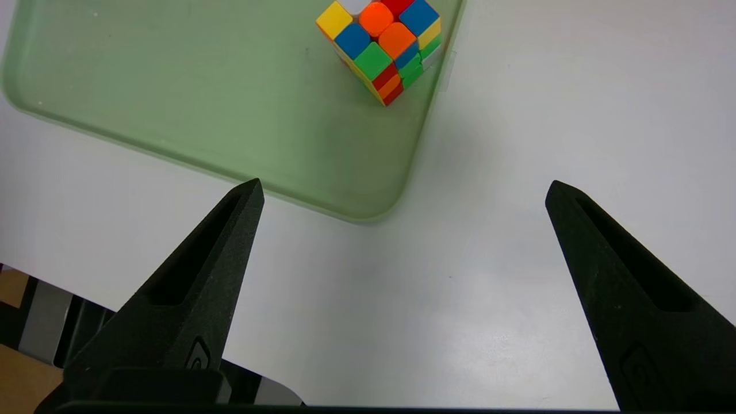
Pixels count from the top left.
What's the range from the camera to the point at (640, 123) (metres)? about 0.250 m
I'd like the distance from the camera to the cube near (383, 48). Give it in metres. about 0.222 m
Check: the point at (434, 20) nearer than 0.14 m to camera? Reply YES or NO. NO
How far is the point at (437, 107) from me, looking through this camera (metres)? about 0.274 m
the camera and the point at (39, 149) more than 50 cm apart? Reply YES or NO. NO
